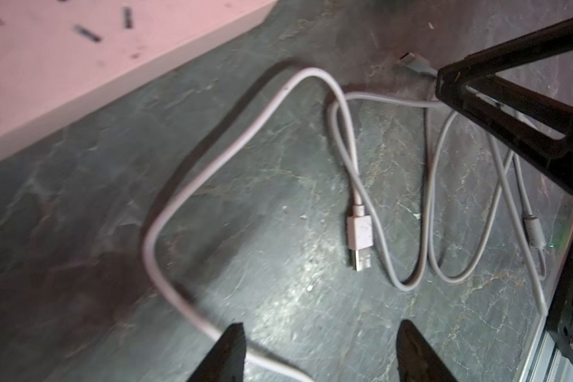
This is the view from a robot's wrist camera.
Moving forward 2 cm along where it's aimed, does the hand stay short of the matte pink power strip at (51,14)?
yes
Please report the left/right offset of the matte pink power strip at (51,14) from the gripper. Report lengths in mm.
Around 85 mm to the left.
